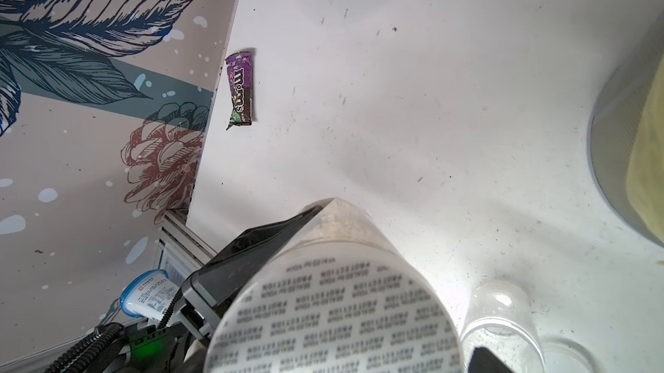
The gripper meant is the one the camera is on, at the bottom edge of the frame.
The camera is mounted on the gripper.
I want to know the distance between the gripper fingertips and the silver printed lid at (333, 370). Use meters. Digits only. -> 0.009
